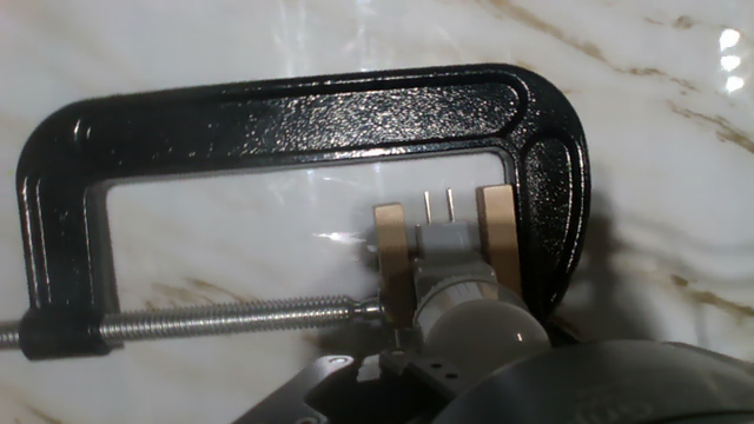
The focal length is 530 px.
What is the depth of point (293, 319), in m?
0.282
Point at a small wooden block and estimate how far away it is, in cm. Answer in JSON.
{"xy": [496, 204], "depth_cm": 27.5}
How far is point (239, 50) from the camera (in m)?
0.286
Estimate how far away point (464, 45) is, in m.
0.289
